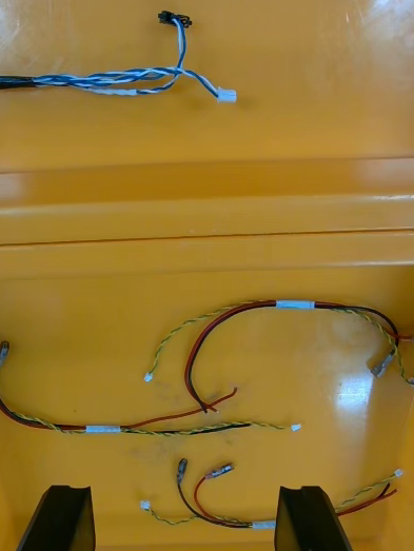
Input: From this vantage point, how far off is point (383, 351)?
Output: approx. 26.9 centimeters
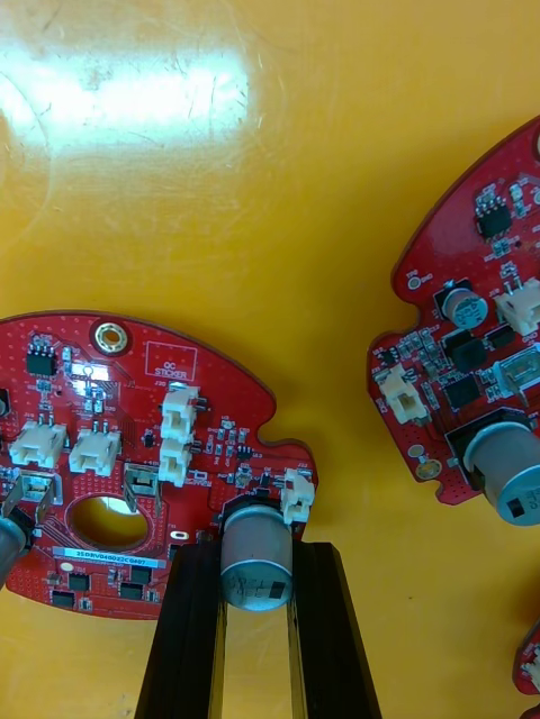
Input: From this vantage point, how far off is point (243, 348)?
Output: approx. 9.8 centimeters
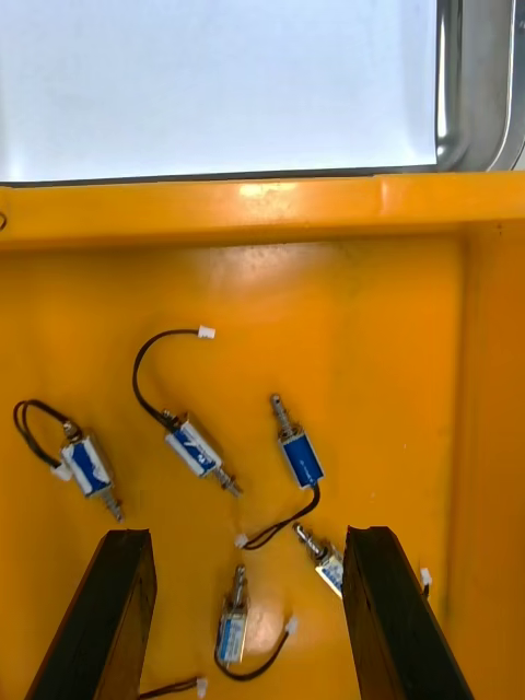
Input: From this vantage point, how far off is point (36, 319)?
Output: approx. 20.5 centimeters
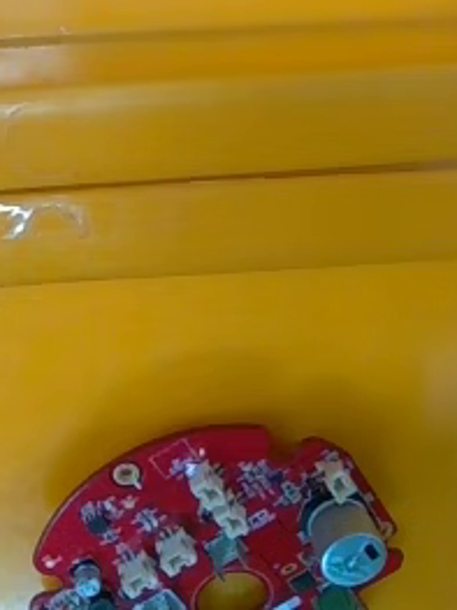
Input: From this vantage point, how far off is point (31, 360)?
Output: approx. 21.6 centimeters
